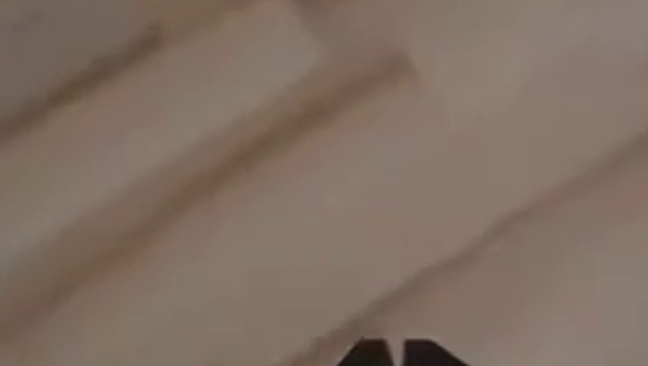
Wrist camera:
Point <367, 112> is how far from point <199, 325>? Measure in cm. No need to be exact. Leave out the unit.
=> 10
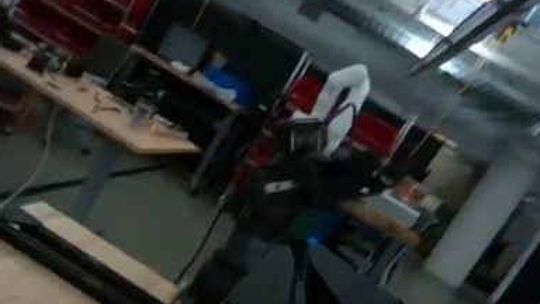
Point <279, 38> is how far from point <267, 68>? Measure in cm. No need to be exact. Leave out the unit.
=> 29
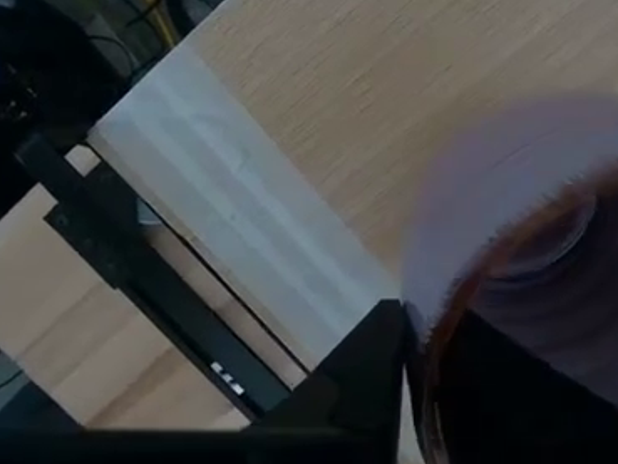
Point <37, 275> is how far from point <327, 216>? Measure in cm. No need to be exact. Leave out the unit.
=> 27
